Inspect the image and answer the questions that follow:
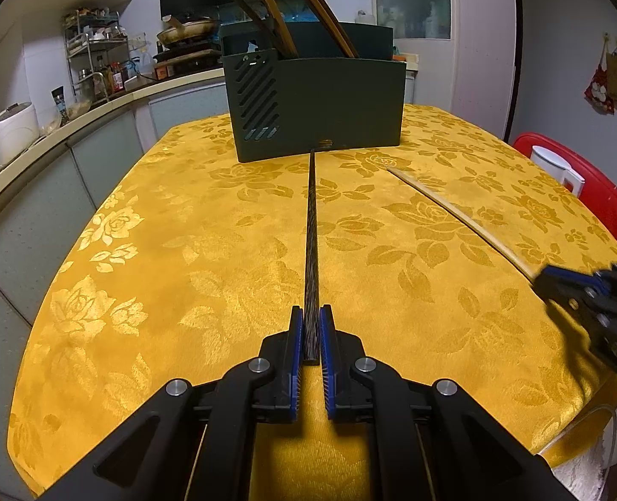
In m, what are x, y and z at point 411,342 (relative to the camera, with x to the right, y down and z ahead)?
(0.051, 0.046, 0.118)

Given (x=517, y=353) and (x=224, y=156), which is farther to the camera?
(x=224, y=156)

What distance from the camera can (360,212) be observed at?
0.200 meters

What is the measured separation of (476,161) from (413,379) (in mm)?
310

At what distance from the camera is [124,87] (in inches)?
35.38

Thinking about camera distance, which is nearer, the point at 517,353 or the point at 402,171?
the point at 517,353

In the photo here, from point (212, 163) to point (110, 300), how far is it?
0.208m

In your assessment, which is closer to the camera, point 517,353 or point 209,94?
point 517,353

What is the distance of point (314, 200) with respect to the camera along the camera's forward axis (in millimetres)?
215

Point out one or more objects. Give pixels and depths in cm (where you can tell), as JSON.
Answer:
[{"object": "red chair", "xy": [597, 198]}, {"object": "white rice cooker", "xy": [8, 132]}, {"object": "dark chopstick", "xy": [311, 241], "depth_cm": 17.6}, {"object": "kitchen counter", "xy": [75, 126]}, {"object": "dark green utensil holder", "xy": [317, 104], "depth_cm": 25.7}, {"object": "yellow rose-patterned cloth", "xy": [179, 266], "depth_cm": 16.4}]

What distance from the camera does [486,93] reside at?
66.7 centimetres

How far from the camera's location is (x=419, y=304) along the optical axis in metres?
0.134

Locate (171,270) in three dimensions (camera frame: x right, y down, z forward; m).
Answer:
(-0.093, 0.013, 0.161)

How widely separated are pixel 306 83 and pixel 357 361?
266 millimetres

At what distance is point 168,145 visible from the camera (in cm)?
38.1

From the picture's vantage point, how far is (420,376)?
10.4 cm

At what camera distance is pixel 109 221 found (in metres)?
0.215

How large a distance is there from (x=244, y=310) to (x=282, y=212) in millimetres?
93
